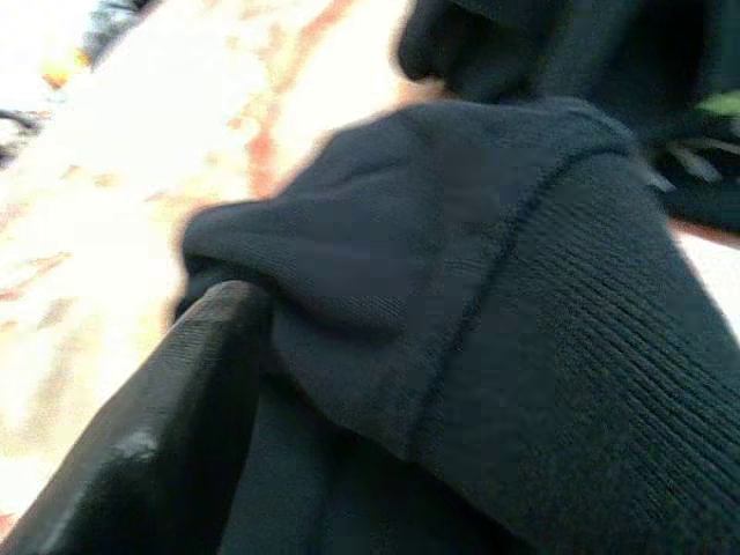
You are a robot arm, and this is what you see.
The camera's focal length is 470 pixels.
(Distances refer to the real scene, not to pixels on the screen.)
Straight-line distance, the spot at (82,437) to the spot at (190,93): 41.2 cm.
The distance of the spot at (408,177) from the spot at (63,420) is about 27.5 cm.
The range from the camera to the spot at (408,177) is 10.0 cm.
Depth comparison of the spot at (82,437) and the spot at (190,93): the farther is the spot at (190,93).
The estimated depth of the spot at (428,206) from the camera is 9.1 cm.
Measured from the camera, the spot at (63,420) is 27.2 cm away.
